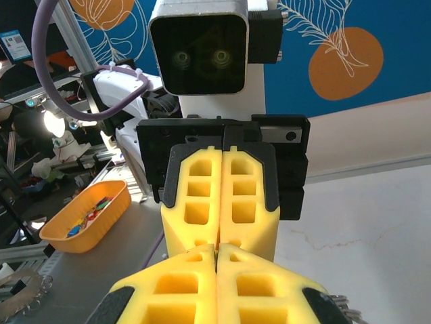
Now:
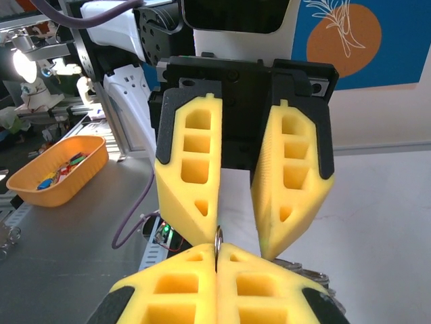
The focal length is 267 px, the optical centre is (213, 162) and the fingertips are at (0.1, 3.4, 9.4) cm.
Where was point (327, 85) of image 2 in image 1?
[301, 132]
